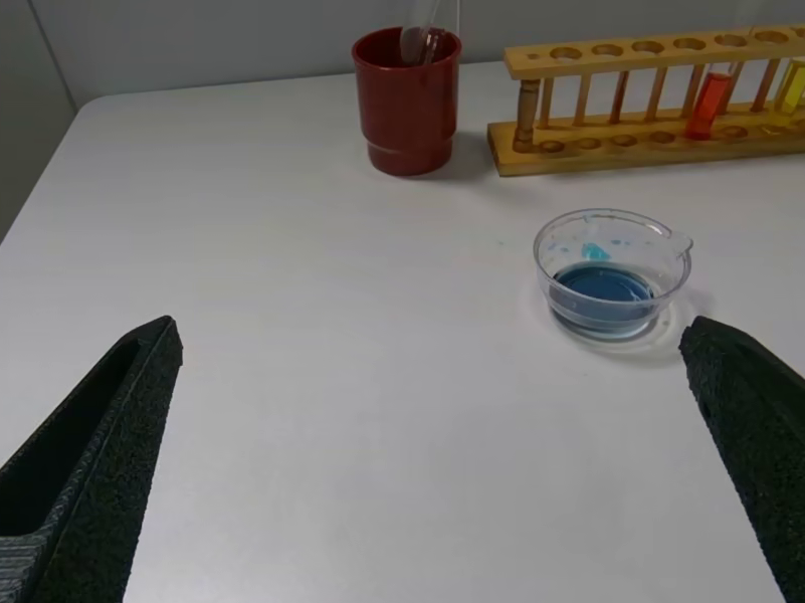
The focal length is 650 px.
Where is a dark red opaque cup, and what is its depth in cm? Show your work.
Location: (407, 92)
Edges: (359, 98), (455, 105)
Apparent size = √((455 − 359)² + (105 − 98)²) = 96 px
True size ≈ 7.3 cm
Depth = focal length × true size / apparent size = 650 × 7.3 / 96 = 49.4 cm
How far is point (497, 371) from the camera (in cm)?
37.4
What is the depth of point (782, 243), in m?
0.434
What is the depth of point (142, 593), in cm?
29.6
